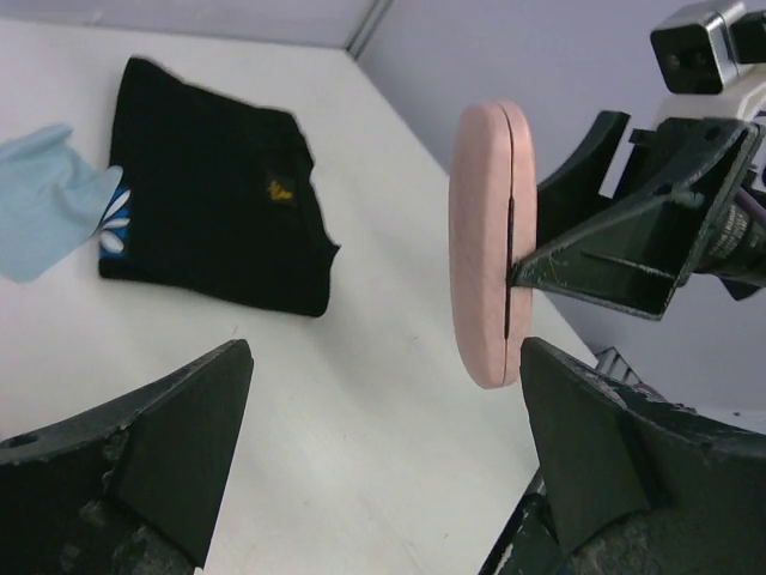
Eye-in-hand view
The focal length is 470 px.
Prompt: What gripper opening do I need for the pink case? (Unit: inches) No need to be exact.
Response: Around 2 inches.

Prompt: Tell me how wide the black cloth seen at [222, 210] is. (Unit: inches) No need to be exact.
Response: Around 8 inches.

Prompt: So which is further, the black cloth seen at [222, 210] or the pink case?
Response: The black cloth.

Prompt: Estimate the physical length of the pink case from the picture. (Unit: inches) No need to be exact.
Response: Around 6 inches.

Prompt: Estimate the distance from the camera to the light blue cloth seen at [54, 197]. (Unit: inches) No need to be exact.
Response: Around 15 inches.

